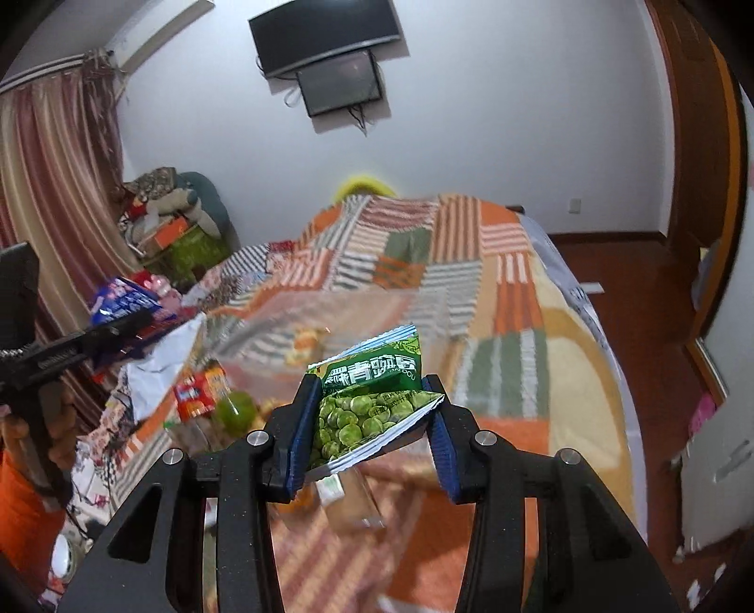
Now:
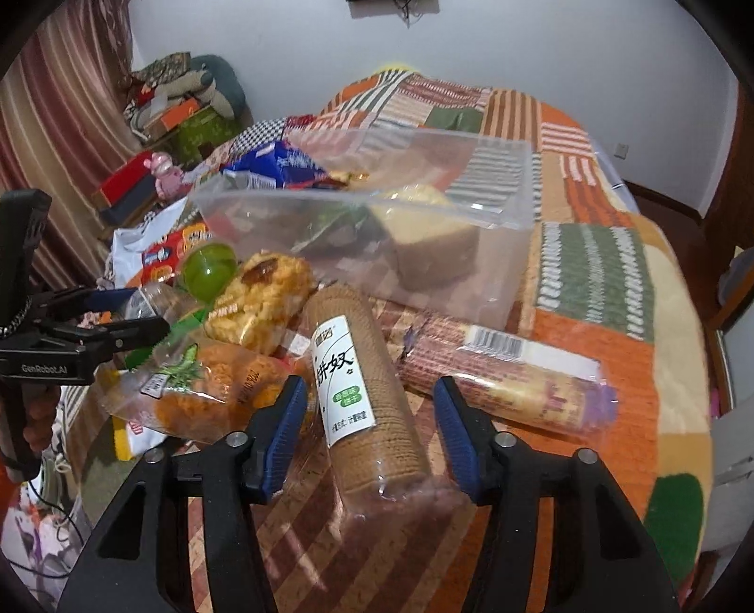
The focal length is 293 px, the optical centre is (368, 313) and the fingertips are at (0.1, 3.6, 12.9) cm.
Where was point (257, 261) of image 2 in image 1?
[269, 405]
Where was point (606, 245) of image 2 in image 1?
[511, 352]
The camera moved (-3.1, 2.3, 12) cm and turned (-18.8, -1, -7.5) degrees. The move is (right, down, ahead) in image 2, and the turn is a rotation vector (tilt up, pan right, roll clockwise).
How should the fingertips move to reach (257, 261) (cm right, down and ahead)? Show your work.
Same point in image 1: (269, 405)
Lens distortion: too large to triangulate
Estimated depth: about 19.1 cm
Right of the camera: about -7.8 cm
Down from the camera: about -3.6 cm
From the fingertips = (right, down, depth) - fingertips = (-7.8, -3.6, 19.1) - (0.1, 3.6, 12.9) = (-7.9, -7.2, 6.2) cm
Would the fingertips close on that exact spot? no
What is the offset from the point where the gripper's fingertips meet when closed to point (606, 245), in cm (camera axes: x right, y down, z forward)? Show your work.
Same point in image 1: (511, 352)
Lens distortion: too large to triangulate
Estimated depth: about 17.3 cm
Right of the camera: about 19.3 cm
Down from the camera: about -5.5 cm
From the fingertips = (right, down, depth) - fingertips = (19.3, -5.5, 17.3) - (0.1, 3.6, 12.9) = (19.2, -9.1, 4.4) cm
Would the fingertips close on that exact spot? no
